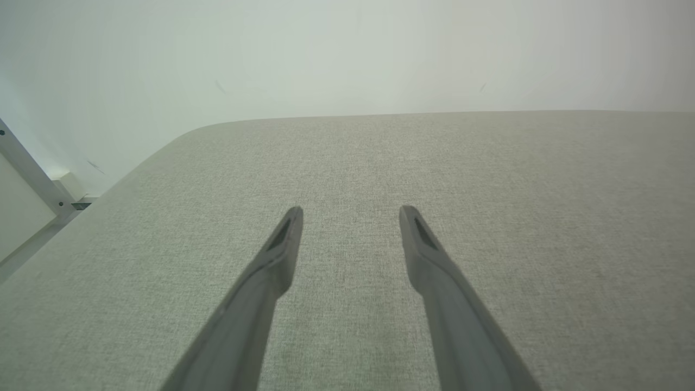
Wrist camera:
Can you see whether the point at x=469, y=105 or the point at x=632, y=351 is farther from the camera? Answer: point at x=469, y=105
Give the depth of the point at x=616, y=43 relative to the camera. (in inches) Roughly is fine. Digits only. Answer: 20
Ranking the point at x=504, y=199 and the point at x=200, y=277 by distance from the camera, which comes out farther? Answer: point at x=504, y=199
So how far away from us is the point at x=605, y=125 in this picture, in inches? Roughly is fine. Digits only. Answer: 14
